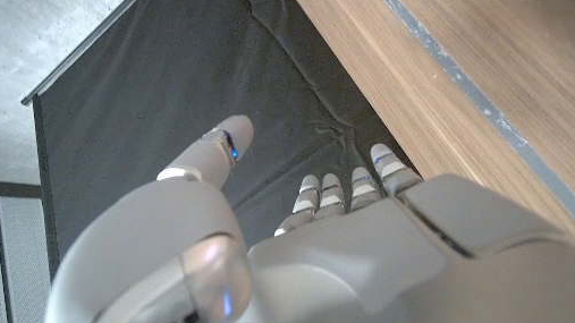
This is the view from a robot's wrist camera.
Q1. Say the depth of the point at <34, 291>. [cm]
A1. 114.6

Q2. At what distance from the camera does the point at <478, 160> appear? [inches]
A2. 10.8

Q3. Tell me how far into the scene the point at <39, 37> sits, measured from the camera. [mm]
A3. 845

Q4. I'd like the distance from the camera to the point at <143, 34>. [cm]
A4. 74.9

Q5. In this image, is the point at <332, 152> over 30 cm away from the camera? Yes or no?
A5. Yes

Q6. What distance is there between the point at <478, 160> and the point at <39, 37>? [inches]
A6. 49.2

